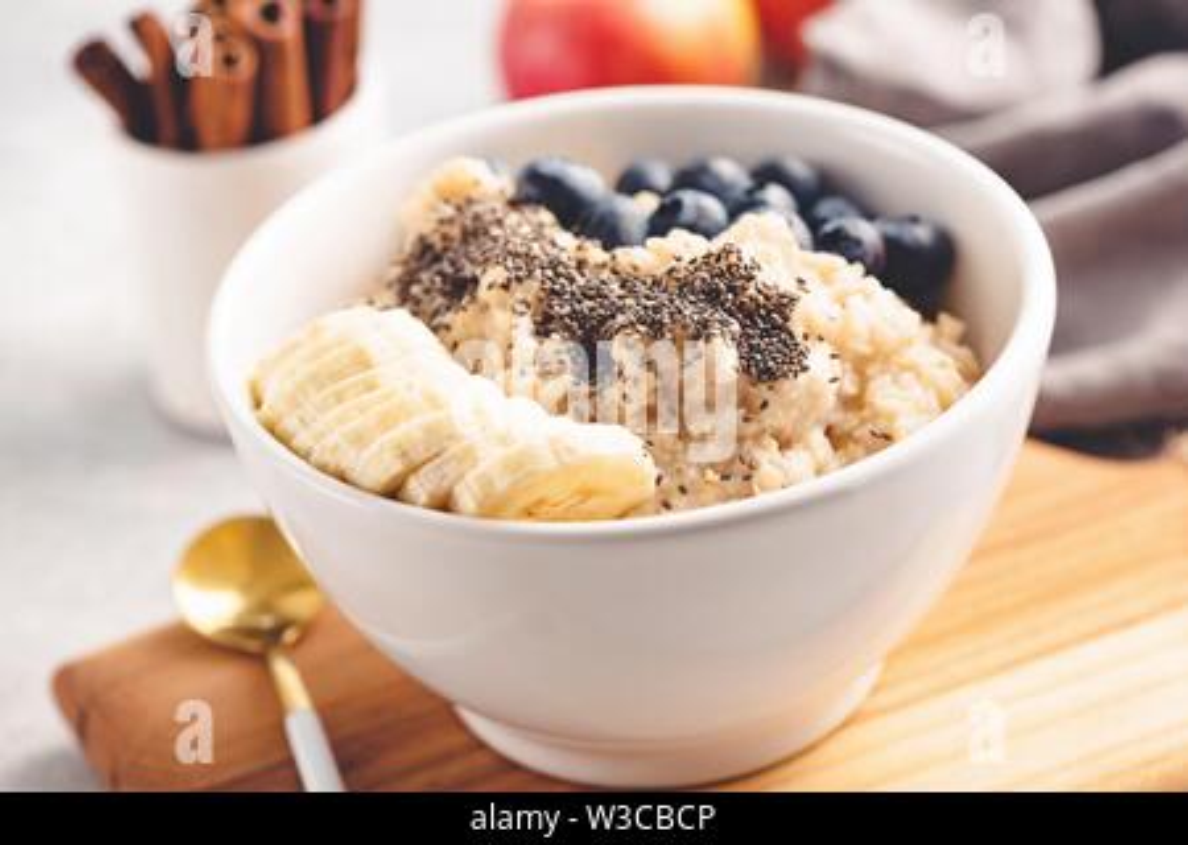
What's the bowl of porridge at x=637, y=413's width, in centimetres? Round it. Return JSON.
Answer: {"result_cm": 13}
Planning a pinch grasp on the golden spoon: how wide is it, in centimetres? Round it. Return JSON.
Answer: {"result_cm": 2}
What's the grasp width for the white ceramic bowl at x=653, y=587, in centimetres? Round it. Return JSON.
Answer: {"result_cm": 12}
Roughly how far is the sliced banana at x=442, y=429 from the golden spoon at x=260, y=621 in the actual scene, in centimetres? Round it. Return JSON.
Answer: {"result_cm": 11}
